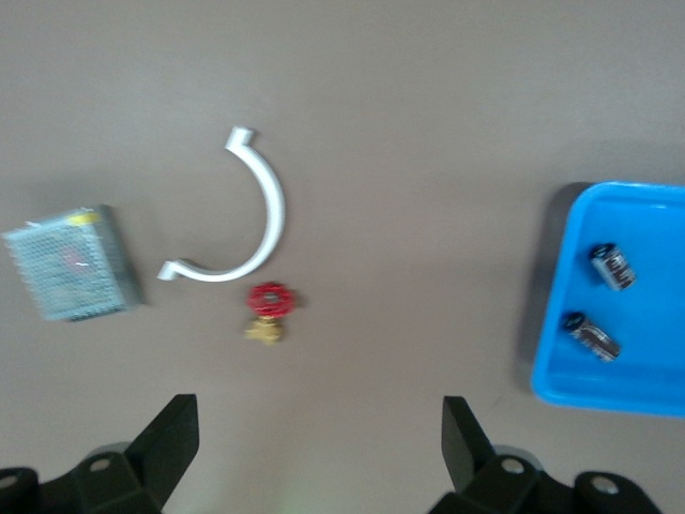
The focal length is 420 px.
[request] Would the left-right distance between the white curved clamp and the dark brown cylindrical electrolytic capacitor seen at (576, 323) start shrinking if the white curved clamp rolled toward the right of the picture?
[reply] yes
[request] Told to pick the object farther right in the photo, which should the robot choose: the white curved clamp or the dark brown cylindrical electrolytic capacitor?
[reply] the dark brown cylindrical electrolytic capacitor
